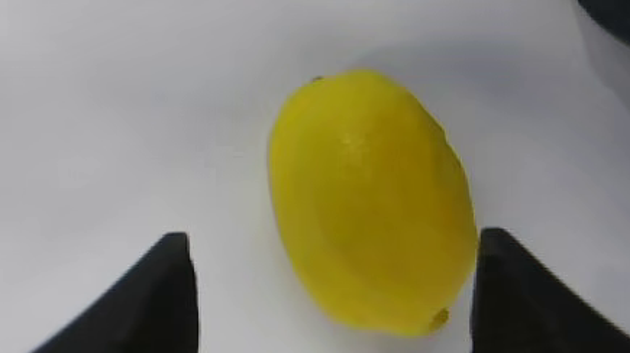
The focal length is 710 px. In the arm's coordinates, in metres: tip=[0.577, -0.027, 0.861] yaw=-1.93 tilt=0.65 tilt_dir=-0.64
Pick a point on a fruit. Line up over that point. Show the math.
Fruit: at (372, 201)
Spot straight below the gripper: (263, 276)
Gap right in the picture ≈ 0.019 m
Gap up in the picture ≈ 0.017 m
Picture right, in the arm's axes = (cos(yaw), sin(yaw)) = (cos(-1.93), sin(-1.93)) = (-0.352, -0.936)
Picture up, in the arm's axes = (-sin(yaw), cos(yaw)) = (0.936, -0.352)
Move = gap right · picture right + gap up · picture up = 0.019 · (-0.352, -0.936) + 0.017 · (0.936, -0.352) = (0.009, -0.024) m
Target = tip + move = (0.577, -0.027) + (0.009, -0.024) = (0.586, -0.051) m
Distance to move = √(0.009² + (-0.024)²) = 0.026 m
Lined up before moving (within 0.02 m)? 0.026 ≥ 0.02, so no
